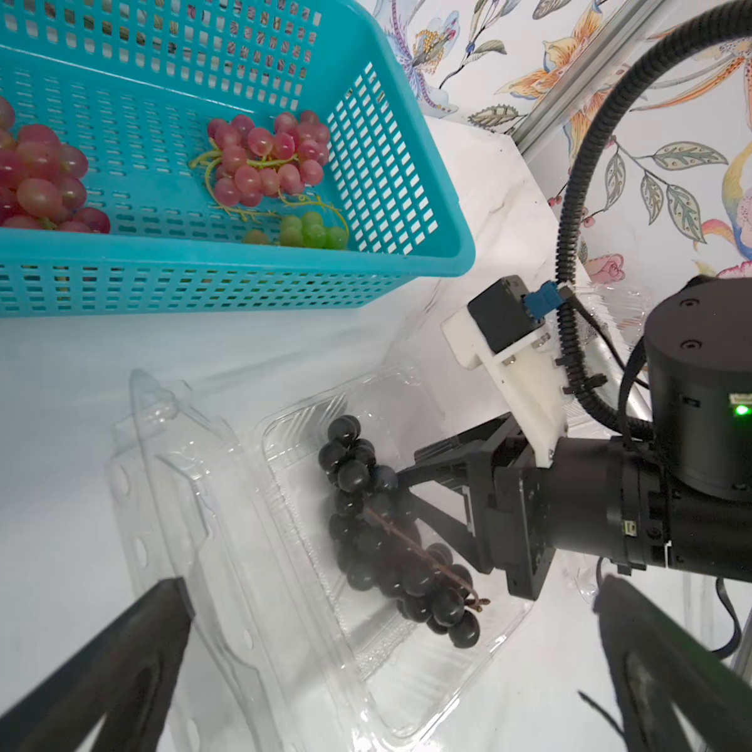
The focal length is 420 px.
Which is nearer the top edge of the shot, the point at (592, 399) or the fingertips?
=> the point at (592, 399)
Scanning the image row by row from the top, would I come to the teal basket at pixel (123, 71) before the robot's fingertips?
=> yes
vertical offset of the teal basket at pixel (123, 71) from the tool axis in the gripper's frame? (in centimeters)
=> up 13.1cm
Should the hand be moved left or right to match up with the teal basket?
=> left
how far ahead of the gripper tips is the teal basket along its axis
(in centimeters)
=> around 31.7cm
